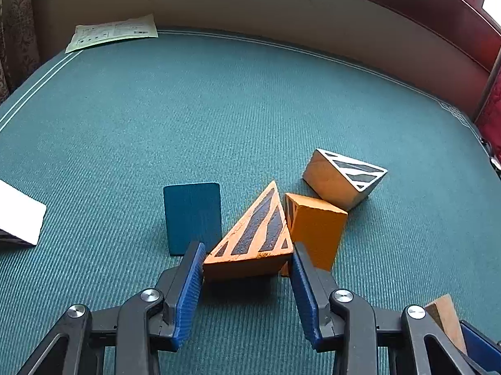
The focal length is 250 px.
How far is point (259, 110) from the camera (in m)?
0.229
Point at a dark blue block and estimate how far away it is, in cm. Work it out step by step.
Position in the image: (193, 208)
Edge pixels: (166, 221), (221, 216)
Apparent span = sqrt((221 - 166)^2 + (221 - 216)^2) = 55 px
Real span: about 2.9 cm
Depth = focal length * real span / apparent span = 250 * 2.9 / 55 = 13.2 cm
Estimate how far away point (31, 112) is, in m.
0.184
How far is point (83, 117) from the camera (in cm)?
18.9
